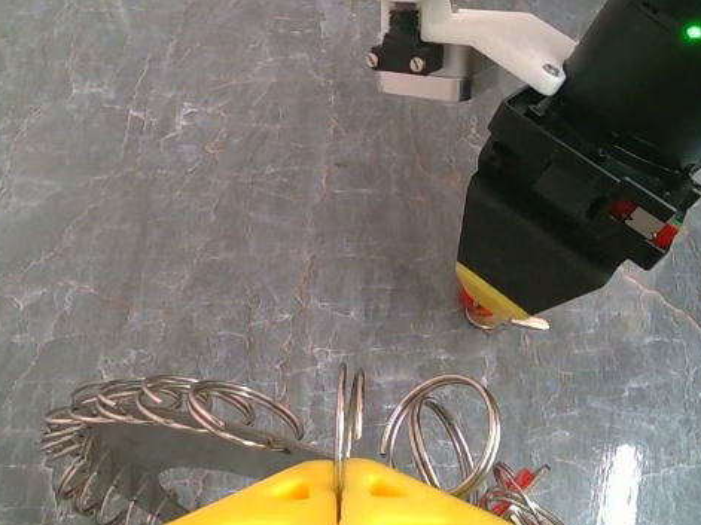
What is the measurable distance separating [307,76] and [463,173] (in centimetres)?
12.3

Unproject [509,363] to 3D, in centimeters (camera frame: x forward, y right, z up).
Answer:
(26.8, 7.2, -4.6)

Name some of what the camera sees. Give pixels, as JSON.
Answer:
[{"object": "keyring", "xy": [145, 429]}]

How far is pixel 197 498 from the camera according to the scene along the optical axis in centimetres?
22.6

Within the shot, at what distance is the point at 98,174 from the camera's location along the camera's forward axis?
0.32m

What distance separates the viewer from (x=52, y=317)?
0.27m

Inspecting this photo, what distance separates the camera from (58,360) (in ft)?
0.84

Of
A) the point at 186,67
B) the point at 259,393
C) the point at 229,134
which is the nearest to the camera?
the point at 259,393

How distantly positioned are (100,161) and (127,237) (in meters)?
0.06

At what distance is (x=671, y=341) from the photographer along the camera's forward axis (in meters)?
0.28

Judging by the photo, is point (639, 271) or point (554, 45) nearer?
point (554, 45)

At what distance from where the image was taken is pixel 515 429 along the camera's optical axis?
250mm

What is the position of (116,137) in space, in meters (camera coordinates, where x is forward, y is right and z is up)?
(0.339, -0.137, 0.073)

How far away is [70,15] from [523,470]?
0.41 metres

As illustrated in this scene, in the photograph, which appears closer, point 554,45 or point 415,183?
point 554,45

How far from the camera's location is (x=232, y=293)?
11.08 inches

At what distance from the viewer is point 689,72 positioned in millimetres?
169

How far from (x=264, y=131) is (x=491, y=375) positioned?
0.628ft
